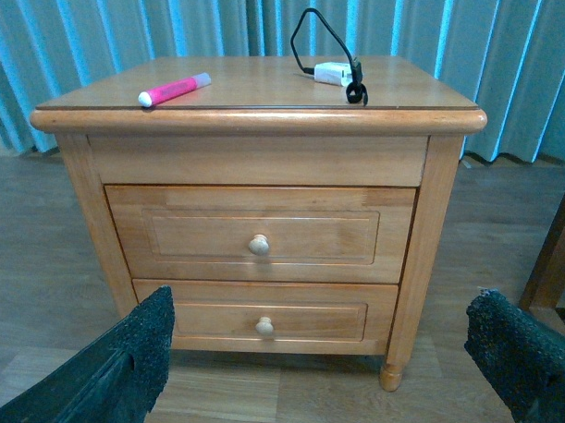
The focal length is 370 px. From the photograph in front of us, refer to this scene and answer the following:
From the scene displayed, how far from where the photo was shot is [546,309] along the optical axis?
0.72 metres

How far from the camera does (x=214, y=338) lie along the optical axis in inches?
22.73

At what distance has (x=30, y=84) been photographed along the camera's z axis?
1.48 m

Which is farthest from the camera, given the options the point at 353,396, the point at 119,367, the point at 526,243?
the point at 526,243

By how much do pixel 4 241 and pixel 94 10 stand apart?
83.5cm

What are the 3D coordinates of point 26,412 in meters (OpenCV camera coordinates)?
(-0.041, 0.032, 0.059)

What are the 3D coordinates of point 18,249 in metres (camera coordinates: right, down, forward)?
(-0.749, 0.109, 1.041)

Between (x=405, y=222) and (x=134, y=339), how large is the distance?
1.343 ft

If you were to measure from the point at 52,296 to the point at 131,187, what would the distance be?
0.61 m

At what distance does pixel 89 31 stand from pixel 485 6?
137.2 centimetres

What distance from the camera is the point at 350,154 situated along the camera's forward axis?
404mm

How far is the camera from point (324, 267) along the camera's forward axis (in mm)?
487

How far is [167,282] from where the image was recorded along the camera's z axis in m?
0.52

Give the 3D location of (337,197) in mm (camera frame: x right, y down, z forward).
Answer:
(65, -17, 432)

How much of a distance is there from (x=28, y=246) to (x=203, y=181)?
89.9 centimetres

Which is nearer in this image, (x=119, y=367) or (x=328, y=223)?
(x=119, y=367)

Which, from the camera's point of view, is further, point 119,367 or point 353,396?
point 353,396

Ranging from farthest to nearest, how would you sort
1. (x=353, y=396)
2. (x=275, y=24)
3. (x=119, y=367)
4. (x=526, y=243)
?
(x=275, y=24) > (x=526, y=243) > (x=353, y=396) > (x=119, y=367)

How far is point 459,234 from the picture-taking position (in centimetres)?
103.7

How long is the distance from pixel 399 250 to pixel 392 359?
0.722 ft

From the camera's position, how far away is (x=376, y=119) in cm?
37.5

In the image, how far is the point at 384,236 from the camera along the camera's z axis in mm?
457

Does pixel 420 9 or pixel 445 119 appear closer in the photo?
pixel 445 119
